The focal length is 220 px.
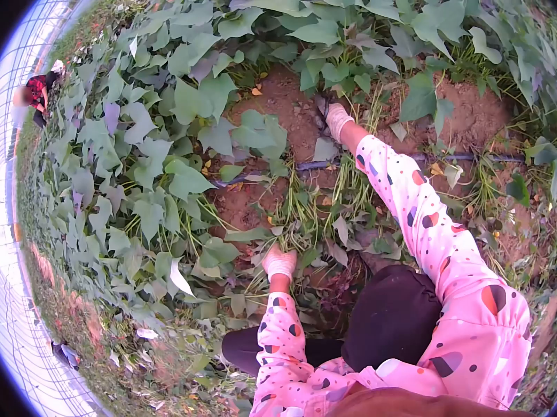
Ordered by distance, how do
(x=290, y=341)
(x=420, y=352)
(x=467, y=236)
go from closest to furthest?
(x=420, y=352) < (x=467, y=236) < (x=290, y=341)

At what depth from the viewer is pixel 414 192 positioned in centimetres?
30.2

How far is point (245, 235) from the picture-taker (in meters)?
0.535

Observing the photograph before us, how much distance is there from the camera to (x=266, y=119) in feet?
1.338

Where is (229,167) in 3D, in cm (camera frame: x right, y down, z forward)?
(-12.7, -10.5, 53.6)

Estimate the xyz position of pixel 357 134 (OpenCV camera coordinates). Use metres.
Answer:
(0.163, -0.154, 0.405)

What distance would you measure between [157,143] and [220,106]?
14.4 centimetres

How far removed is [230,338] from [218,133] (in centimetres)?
54.0

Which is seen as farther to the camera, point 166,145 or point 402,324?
point 166,145

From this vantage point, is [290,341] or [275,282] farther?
[275,282]

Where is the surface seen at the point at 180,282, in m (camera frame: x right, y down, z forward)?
(-0.236, 0.176, 0.455)

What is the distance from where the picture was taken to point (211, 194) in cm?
67.5

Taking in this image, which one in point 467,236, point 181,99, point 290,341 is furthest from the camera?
point 290,341

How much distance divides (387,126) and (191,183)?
20.14 inches

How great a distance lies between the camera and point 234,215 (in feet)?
2.176

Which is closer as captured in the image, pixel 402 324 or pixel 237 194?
pixel 402 324

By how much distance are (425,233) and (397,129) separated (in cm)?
36.3

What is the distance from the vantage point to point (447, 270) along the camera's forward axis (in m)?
0.180

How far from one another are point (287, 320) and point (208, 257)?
0.242m

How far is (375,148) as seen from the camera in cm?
37.2

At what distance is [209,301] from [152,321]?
26.1 centimetres

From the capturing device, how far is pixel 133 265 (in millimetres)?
474

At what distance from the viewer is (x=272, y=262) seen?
1.816 feet
